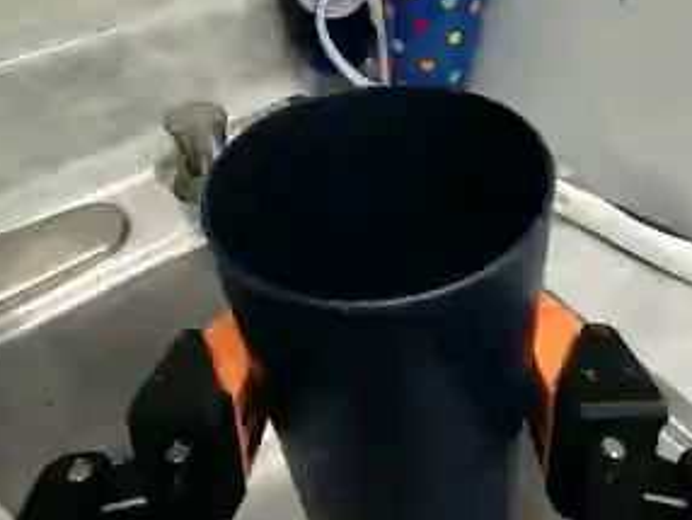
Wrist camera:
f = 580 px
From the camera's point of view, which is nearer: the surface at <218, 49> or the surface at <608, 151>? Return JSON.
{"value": "surface at <608, 151>"}
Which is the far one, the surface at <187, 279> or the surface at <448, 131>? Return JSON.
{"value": "surface at <187, 279>"}
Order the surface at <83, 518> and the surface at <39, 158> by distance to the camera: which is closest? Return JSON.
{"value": "surface at <83, 518>"}
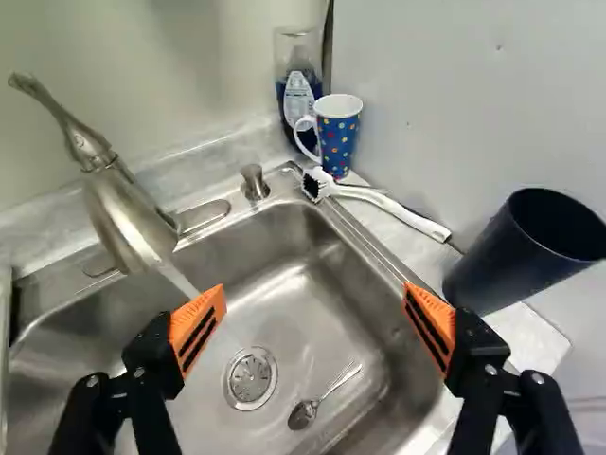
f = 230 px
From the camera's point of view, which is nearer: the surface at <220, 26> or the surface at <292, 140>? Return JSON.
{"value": "surface at <220, 26>"}
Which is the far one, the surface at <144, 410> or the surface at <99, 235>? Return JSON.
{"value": "surface at <99, 235>"}
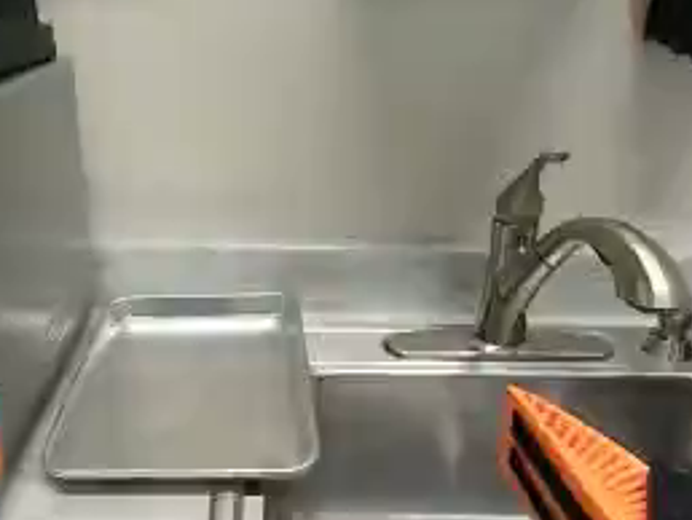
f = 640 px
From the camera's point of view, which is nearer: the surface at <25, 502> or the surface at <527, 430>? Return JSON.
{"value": "surface at <527, 430>"}
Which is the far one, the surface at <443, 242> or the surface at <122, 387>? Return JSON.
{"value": "surface at <443, 242>"}
